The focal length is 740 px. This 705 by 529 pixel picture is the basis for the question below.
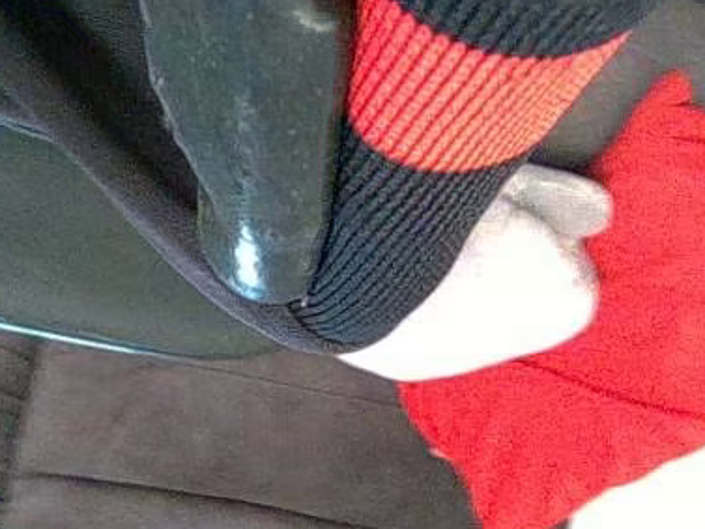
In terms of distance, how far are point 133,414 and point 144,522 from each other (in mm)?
145

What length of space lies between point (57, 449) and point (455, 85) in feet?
3.207

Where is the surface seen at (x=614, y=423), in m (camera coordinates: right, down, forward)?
(0.286, 0.174, 0.822)

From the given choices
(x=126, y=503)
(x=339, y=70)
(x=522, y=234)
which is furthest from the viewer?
(x=126, y=503)

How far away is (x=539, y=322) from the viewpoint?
2.205 feet

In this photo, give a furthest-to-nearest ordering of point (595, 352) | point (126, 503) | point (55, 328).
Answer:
point (126, 503) → point (595, 352) → point (55, 328)

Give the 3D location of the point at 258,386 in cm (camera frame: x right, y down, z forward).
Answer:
(-12.3, 15.9, 96.5)

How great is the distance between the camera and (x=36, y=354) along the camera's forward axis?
0.934 metres

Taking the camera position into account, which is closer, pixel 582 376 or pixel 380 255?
pixel 380 255

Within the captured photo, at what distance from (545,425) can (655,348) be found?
177 mm

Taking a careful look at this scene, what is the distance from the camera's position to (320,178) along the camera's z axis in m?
0.067

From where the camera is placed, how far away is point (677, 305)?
70.8 cm

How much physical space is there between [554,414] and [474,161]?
0.843 m

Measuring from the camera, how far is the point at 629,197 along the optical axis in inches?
26.94

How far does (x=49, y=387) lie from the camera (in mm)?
925

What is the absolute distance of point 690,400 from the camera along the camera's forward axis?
2.493 ft

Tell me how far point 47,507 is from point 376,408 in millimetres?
451

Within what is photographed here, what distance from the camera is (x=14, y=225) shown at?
40.4 centimetres

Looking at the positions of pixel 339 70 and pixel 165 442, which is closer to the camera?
pixel 339 70

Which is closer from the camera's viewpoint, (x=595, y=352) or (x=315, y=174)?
(x=315, y=174)

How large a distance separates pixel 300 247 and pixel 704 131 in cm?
69.0

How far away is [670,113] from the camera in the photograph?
0.681m

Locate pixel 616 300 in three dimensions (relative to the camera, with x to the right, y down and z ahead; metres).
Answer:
(0.253, 0.035, 0.737)
